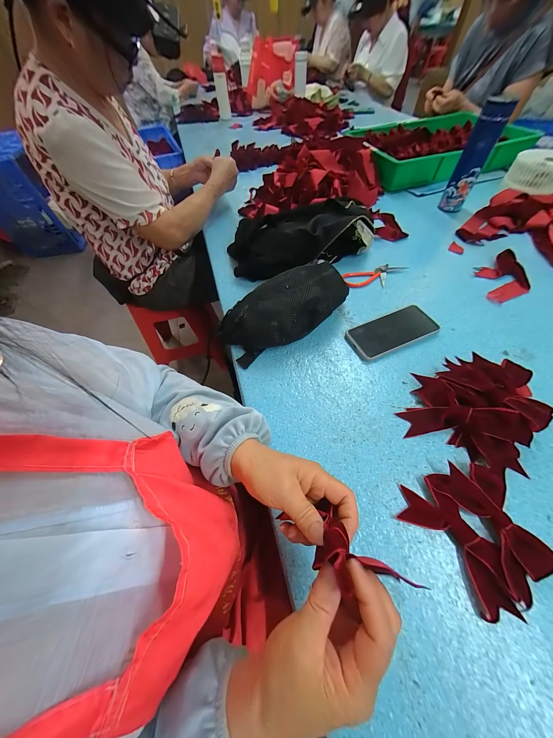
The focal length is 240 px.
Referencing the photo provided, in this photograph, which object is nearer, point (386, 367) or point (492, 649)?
point (492, 649)

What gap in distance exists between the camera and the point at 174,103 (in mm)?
1508

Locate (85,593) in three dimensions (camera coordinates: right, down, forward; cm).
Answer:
(-12.5, 14.7, 15.5)

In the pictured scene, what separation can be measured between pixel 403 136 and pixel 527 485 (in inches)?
44.04

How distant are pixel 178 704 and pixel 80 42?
0.902 m

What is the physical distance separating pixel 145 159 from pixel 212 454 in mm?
792

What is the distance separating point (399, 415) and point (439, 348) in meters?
0.167

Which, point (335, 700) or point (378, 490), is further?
point (378, 490)

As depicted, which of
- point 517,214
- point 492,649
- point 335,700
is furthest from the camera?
point 517,214

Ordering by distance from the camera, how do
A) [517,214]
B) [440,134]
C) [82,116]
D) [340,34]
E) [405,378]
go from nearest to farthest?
[405,378] → [82,116] → [517,214] → [440,134] → [340,34]

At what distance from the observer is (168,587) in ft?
0.655

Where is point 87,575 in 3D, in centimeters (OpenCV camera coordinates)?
(-12.6, 13.8, 15.8)

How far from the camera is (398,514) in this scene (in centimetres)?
29.8

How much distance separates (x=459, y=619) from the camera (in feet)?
0.808

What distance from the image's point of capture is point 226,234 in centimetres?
66.8

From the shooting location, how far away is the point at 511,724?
8.24 inches

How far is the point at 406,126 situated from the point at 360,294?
854mm

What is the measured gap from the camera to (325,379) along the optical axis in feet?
1.353

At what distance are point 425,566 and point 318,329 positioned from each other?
0.375 m

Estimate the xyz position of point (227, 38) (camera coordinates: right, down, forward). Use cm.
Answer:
(-35.3, -235.9, 169.4)

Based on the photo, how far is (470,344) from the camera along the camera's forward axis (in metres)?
0.433

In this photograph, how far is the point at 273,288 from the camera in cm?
42.1

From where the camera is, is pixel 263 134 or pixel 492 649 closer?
pixel 492 649
